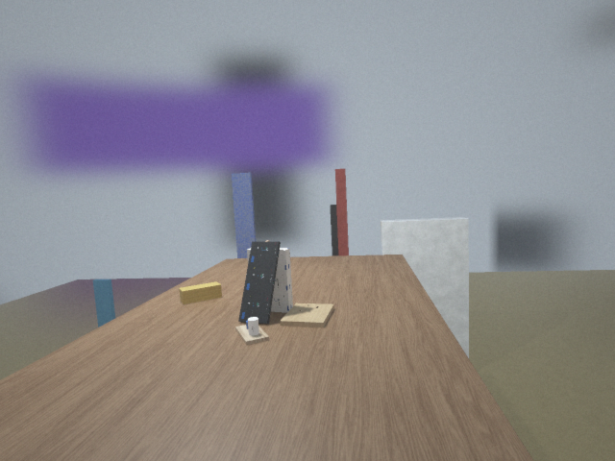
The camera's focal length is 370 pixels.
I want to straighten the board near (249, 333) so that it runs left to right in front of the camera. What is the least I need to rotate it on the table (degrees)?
~66 deg

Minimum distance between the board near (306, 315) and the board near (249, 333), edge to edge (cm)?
~5.8 cm

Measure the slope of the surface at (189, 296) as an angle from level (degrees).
~89 deg

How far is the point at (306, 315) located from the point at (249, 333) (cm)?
~18.2 cm

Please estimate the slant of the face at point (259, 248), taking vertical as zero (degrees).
~28 deg

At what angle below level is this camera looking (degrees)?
~6 deg

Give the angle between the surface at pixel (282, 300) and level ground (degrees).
~90 deg

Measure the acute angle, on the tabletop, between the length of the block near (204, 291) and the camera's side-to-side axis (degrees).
~30 deg

